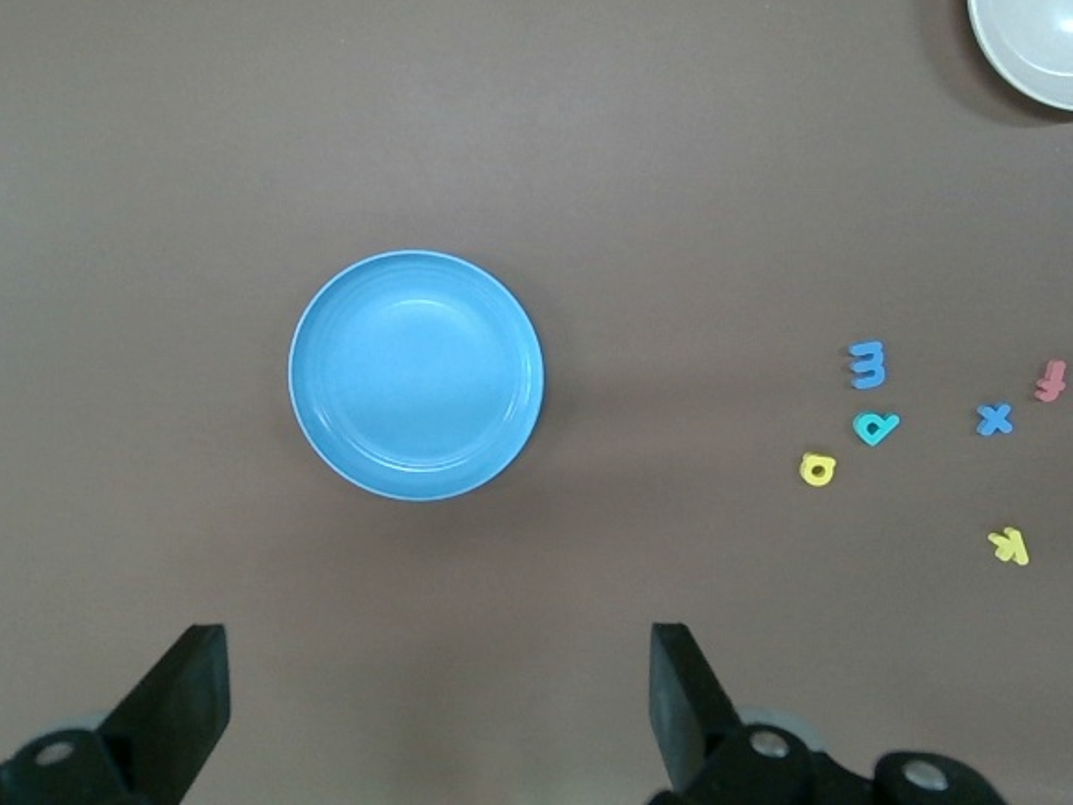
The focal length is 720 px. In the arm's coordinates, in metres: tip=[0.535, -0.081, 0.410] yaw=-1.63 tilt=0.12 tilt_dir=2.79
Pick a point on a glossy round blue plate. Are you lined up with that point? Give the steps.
Glossy round blue plate: pixel (415, 376)
Spot straight below the gripper: (491, 340)
Offset right in the image ≈ -0.061 m
Offset up in the image ≈ -0.029 m
Image right, in the arm's axes = (cos(yaw), sin(yaw)) = (cos(-1.63), sin(-1.63)) = (-0.059, -0.998)
Image up, in the arm's axes = (-sin(yaw), cos(yaw)) = (0.998, -0.059)
Move = offset right * image right + offset up * image up = -0.061 * (-0.059, -0.998) + (-0.029) * (0.998, -0.059) = (-0.025, 0.063) m
Goal = tip + move = (0.535, -0.081) + (-0.025, 0.063) = (0.510, -0.018) m
Length of the move = sqrt((-0.025)^2 + 0.063^2) = 0.068 m
Lined up (within 0.02 m)? 0.068 >= 0.02, so no
